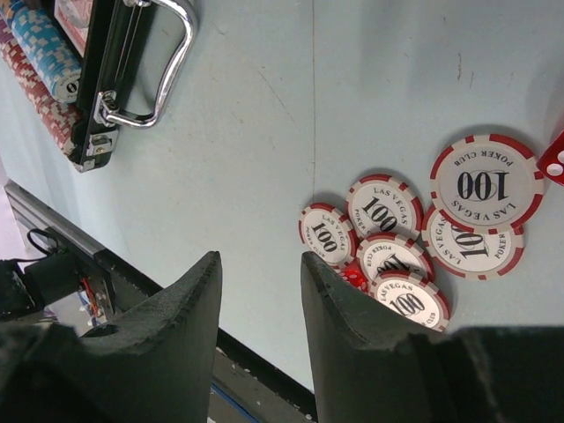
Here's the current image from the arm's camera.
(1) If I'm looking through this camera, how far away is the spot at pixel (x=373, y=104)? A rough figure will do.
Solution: 174mm
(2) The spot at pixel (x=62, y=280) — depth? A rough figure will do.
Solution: 505mm
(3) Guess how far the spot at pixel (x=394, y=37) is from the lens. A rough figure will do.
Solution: 158mm
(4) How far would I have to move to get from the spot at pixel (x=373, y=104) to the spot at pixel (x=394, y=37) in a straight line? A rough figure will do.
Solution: 29mm
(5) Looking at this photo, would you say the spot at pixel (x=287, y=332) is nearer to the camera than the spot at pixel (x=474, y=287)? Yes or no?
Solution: No
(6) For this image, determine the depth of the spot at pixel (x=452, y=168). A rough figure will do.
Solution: 157mm
